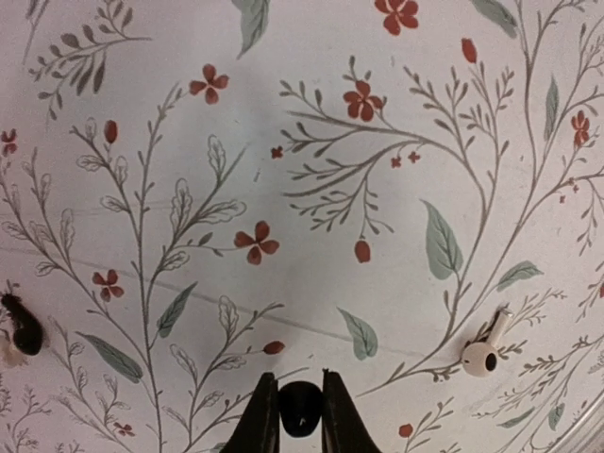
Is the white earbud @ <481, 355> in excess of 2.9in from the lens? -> yep
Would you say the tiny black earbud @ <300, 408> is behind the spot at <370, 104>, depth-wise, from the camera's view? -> nope
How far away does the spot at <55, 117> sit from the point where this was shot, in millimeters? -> The camera sees the spot at <55, 117> at a depth of 93mm.
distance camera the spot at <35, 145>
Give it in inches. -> The depth of the spot at <35, 145> is 3.7in.
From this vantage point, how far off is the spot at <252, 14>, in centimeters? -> The distance between the lens and the spot at <252, 14> is 8.9cm.
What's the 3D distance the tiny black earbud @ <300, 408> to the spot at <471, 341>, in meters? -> Going straight from the tiny black earbud @ <300, 408> to the spot at <471, 341> covers 0.088m.
